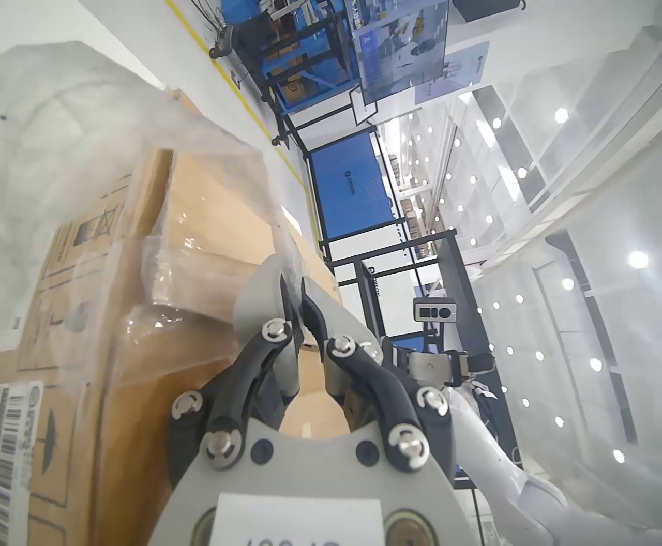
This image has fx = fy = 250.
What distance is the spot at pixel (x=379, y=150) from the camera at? 350.7 centimetres from the camera.
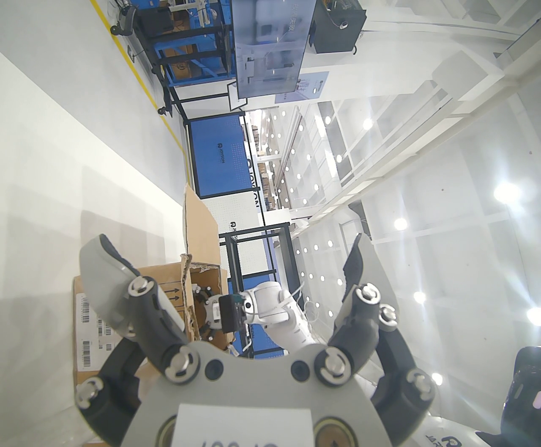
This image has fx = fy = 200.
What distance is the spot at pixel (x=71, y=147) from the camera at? 29.3 centimetres from the camera.
